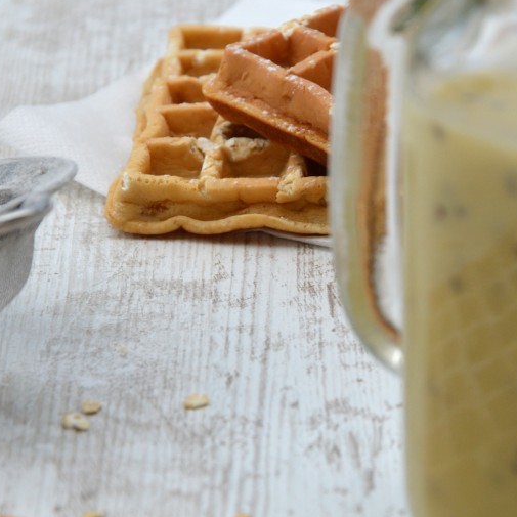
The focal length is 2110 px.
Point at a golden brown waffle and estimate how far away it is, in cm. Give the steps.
Location: (209, 158)
Opposite edges: (146, 82), (293, 232)
Size in pixels = sqrt((293 - 146)^2 + (232 - 82)^2) = 210 px
Real size ≈ 8.6 cm
Depth = focal length * real size / size in pixels = 2110 * 8.6 / 210 = 86.4 cm
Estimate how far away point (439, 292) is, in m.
0.619
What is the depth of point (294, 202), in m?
0.839
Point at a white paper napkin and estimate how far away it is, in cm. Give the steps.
Location: (117, 106)
Opposite edges: (23, 154), (318, 0)
Size in pixels = sqrt((318 - 23)^2 + (154 - 0)^2) = 333 px
Real size ≈ 14.4 cm
Depth = focal length * real size / size in pixels = 2110 * 14.4 / 333 = 91.2 cm
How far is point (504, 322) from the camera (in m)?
0.608
